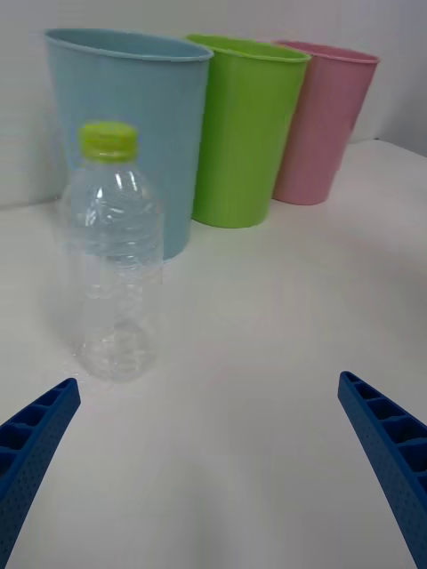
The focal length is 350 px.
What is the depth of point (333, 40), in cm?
68.9
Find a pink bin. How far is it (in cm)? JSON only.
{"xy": [322, 119], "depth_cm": 51.2}
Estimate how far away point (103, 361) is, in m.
0.284
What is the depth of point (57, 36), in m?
0.334
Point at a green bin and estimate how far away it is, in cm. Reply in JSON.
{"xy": [238, 129], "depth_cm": 42.4}
